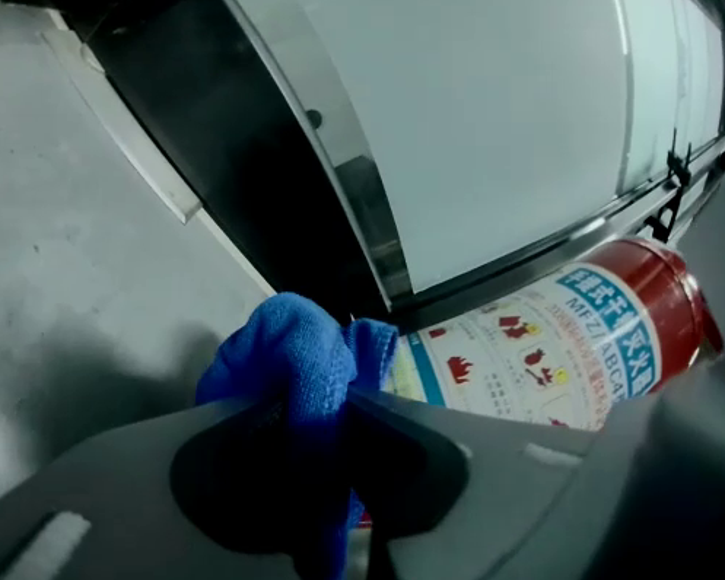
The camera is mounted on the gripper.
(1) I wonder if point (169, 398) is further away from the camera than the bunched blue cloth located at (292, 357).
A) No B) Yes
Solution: B) Yes
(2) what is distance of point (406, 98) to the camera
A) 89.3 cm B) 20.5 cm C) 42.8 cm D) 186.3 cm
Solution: B) 20.5 cm
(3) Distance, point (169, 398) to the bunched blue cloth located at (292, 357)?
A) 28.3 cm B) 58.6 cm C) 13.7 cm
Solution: C) 13.7 cm
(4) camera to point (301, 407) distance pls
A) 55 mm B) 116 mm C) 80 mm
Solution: C) 80 mm
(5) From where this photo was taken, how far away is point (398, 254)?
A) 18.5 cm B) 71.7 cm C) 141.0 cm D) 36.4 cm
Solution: D) 36.4 cm
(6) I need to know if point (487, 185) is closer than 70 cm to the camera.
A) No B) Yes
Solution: B) Yes
